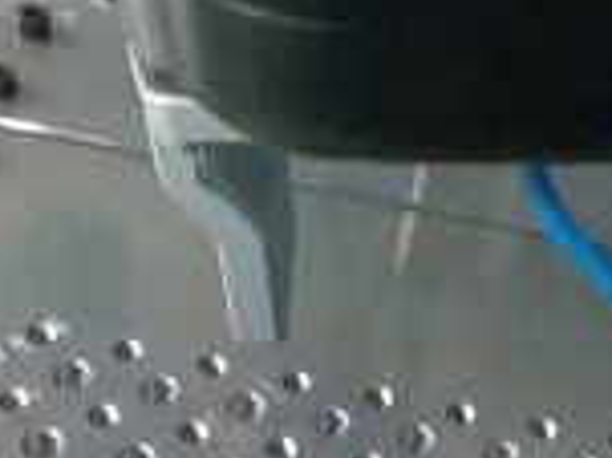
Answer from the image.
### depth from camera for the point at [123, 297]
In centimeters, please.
30.3 cm, roughly.

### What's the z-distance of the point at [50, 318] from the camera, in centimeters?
I'd say 29.5 cm.

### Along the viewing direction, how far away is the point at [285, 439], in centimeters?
Close to 27.8 cm.

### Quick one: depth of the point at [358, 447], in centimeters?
The depth is 27.9 cm.

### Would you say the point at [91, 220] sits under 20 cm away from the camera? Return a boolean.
false

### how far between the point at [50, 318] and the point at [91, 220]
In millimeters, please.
Close to 35 mm.

